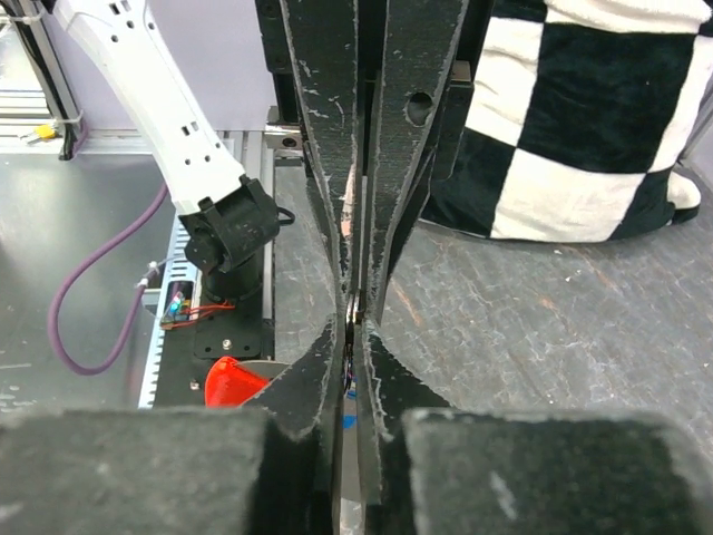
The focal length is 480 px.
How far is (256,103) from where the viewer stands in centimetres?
74.1

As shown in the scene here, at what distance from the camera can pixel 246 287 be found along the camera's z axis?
0.54 meters

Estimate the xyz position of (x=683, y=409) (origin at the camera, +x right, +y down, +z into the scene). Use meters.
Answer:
(0.353, 0.154, 0.517)

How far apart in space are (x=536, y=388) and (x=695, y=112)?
36.3 centimetres

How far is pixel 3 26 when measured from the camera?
914 mm

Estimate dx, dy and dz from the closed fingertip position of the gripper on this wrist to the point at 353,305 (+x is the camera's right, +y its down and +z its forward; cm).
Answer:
(0.1, -0.5, 0.4)

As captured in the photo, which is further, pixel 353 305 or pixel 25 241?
pixel 25 241

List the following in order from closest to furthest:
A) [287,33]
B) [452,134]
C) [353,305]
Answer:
[287,33], [353,305], [452,134]

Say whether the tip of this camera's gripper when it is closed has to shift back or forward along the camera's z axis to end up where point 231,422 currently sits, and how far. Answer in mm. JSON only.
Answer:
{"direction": "back", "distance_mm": 117}

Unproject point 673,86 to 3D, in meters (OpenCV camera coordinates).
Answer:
(0.332, -0.190, 0.501)

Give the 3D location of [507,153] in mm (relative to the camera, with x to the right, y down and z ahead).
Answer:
(180, -136, 575)

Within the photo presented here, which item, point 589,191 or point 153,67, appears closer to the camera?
point 153,67

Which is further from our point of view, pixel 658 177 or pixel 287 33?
pixel 658 177

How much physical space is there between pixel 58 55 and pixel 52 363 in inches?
16.47

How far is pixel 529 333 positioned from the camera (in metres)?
0.56

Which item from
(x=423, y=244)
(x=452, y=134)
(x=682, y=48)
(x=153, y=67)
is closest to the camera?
(x=452, y=134)

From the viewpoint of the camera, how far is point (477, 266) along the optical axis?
0.62 meters

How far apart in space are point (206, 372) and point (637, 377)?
47.2cm

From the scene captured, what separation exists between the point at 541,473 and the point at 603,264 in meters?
0.69

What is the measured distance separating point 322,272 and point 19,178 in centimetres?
44.3

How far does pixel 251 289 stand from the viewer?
0.54 m

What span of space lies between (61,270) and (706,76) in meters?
0.76

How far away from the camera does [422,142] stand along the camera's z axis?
0.14 m

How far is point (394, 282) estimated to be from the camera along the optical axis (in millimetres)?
597

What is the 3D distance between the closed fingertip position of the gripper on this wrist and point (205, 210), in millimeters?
319

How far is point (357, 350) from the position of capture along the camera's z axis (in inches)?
4.33

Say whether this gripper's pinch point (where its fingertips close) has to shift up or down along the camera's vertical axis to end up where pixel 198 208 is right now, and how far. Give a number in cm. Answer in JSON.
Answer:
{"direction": "up", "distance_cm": 7.0}
